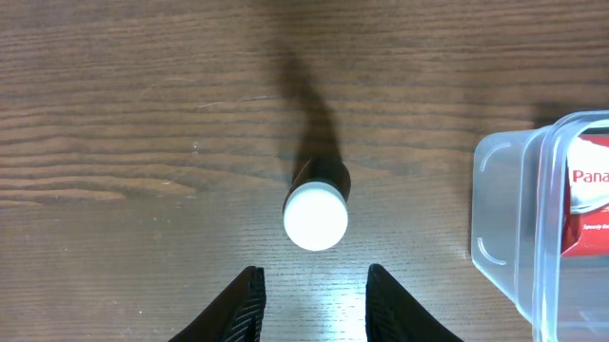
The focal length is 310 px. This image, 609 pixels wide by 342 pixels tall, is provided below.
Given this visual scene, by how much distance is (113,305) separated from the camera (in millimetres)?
270

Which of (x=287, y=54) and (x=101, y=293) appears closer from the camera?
(x=287, y=54)

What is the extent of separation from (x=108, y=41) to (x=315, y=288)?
26.4 centimetres

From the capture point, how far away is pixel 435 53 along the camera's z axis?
238 mm

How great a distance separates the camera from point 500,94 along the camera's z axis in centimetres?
24.0

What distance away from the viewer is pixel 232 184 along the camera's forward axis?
0.837 ft

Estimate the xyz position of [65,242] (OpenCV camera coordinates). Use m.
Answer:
(-0.210, 0.062, 0.266)

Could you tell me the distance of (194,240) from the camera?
0.857 ft

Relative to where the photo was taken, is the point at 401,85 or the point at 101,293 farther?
the point at 101,293

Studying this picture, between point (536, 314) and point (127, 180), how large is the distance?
29.7cm

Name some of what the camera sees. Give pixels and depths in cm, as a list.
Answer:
- white-capped bottle (316,214): 13.9 cm

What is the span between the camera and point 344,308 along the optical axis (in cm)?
26.3

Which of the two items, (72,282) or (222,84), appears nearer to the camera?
(222,84)

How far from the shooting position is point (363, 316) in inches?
10.35

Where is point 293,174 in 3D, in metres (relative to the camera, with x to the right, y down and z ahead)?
(-0.011, 0.003, 0.252)

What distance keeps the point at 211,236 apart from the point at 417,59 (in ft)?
0.720

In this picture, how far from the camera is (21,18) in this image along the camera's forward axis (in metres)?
0.247

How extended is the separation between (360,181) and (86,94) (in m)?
0.236
